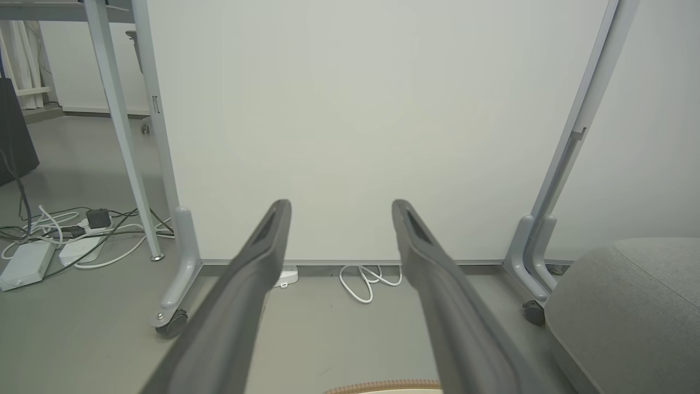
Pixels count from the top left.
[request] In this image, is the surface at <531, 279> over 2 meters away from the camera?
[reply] No
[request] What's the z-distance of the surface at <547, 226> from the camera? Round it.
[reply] 0.80 meters
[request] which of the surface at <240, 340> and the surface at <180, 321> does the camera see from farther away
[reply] The surface at <180, 321>
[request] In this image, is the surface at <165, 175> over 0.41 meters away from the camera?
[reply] Yes
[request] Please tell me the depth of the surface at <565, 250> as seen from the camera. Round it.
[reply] 0.86 meters
